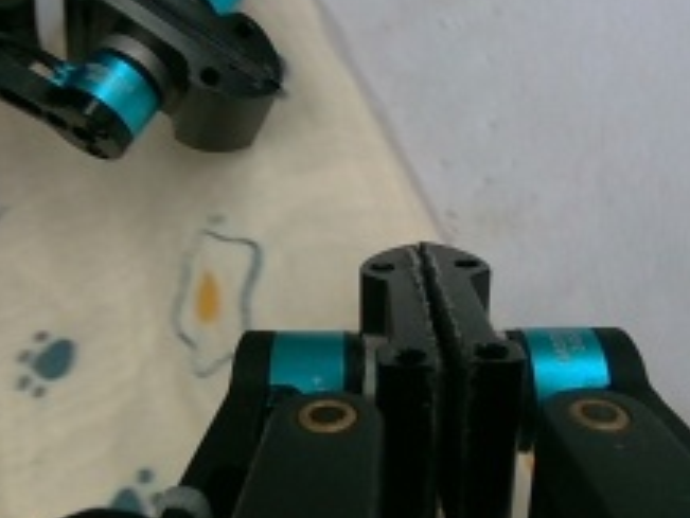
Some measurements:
Input: the point at (659,249) vs the point at (484,125), which is further away
Answer in a sentence.
Output: The point at (484,125) is further.
Input: For this image, determine the depth of the point at (39,281). Tell me briefly.
Output: 18.1 centimeters, roughly.
Input: How far into the scene is the point at (577,300), counting from the camera? Tell me briefly.
Output: 13.6 centimeters, roughly.
Input: Let me know the depth of the point at (437,236). Answer in a sentence.
Output: It's roughly 15.2 centimeters from the lens.
Input: From this vantage point, how far off is the point at (179,185)? Tell me briefly.
Output: 17.9 centimeters.
Input: Compute the norm of the vector from the point at (577,300) to the point at (484,125). Tell me briefly.
Output: ~4.9 centimeters
